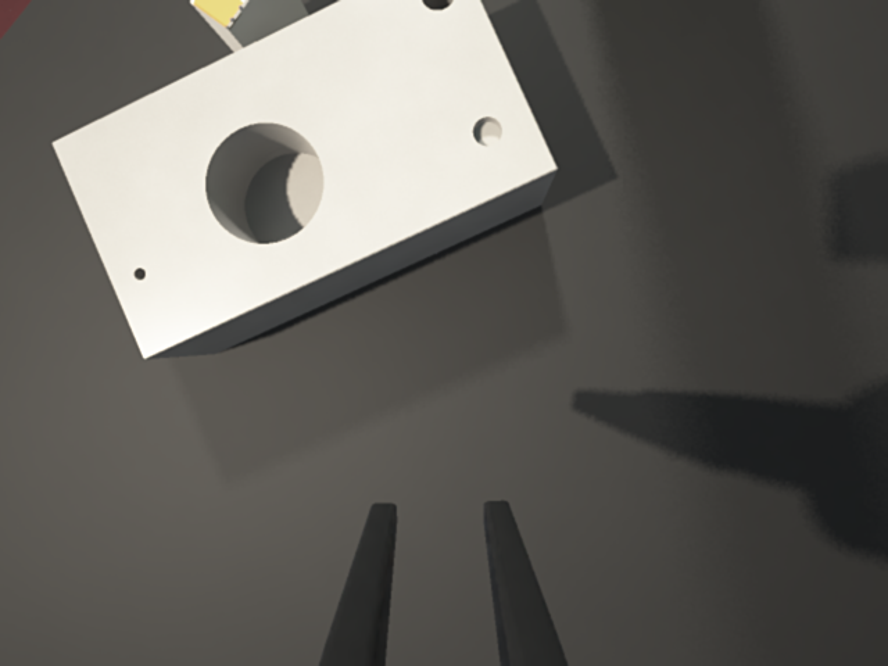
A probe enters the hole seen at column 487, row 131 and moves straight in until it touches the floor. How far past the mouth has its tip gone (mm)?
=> 5
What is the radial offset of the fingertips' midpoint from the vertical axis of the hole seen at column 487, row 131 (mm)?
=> 129
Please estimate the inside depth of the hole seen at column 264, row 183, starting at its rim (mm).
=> 37
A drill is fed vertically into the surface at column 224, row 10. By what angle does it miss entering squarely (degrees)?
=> 0
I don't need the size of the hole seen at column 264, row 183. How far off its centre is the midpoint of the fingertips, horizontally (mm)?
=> 133
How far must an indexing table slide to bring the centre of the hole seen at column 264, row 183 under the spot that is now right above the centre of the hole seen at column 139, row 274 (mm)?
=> 62
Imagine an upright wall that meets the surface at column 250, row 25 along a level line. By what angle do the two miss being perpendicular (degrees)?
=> 90
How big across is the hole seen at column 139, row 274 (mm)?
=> 5
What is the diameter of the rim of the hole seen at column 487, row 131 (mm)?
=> 11
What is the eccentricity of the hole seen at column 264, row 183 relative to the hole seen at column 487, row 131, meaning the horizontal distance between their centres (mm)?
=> 90
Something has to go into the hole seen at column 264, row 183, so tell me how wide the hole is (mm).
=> 48
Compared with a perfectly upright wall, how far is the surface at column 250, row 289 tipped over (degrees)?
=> 90
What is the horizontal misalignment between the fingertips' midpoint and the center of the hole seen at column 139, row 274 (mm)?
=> 146
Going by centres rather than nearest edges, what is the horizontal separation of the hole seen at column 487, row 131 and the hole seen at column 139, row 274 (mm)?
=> 149
